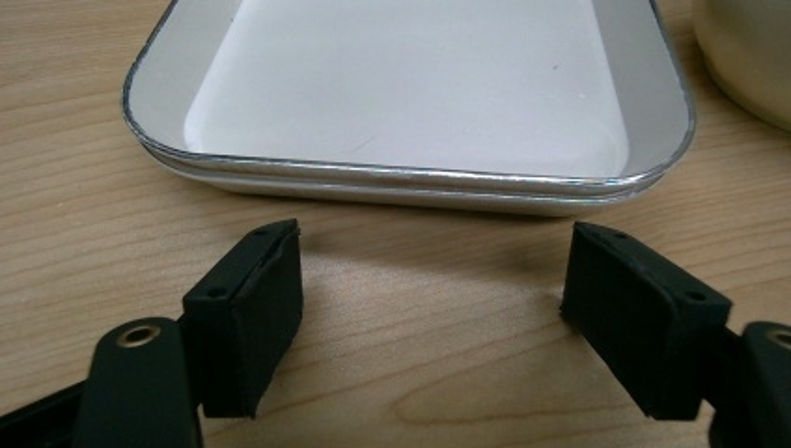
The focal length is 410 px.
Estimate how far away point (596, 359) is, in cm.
9.9
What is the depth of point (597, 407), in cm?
9.4
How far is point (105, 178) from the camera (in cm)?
12.5
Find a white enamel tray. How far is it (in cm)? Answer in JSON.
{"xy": [478, 105], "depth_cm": 13.2}
